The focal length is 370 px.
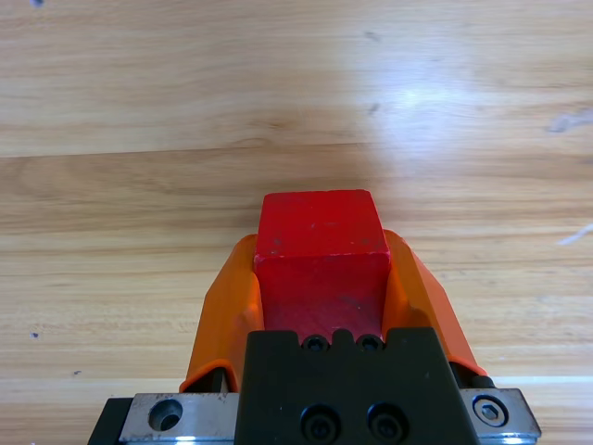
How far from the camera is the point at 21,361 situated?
0.21 metres

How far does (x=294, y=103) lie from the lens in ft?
0.43

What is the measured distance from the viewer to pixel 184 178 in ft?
0.48

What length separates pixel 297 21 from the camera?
116 millimetres

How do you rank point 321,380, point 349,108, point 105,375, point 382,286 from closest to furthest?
point 321,380, point 382,286, point 349,108, point 105,375

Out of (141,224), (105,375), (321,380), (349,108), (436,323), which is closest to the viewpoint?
(321,380)

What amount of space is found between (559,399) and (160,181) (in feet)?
0.83

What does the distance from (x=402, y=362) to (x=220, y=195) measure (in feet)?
0.34

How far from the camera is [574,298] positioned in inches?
6.80

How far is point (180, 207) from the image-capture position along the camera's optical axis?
0.15 metres

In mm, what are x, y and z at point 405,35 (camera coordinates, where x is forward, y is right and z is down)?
(117, 36, -62)

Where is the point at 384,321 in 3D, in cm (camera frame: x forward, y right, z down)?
(11.5, 2.8, 3.0)

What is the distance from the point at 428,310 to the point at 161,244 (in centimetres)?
11.9

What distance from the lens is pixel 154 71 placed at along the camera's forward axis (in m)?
0.13

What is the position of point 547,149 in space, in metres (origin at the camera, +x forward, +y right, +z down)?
(0.135, 0.094, -0.028)

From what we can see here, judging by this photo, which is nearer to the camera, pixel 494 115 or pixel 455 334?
pixel 455 334

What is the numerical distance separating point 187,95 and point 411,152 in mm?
85

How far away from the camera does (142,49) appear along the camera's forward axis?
0.401ft

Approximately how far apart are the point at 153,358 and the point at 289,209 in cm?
13.9

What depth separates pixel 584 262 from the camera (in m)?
0.16

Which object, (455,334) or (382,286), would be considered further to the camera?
(382,286)

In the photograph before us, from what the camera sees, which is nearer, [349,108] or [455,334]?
[455,334]

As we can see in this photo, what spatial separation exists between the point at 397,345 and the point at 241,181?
94mm
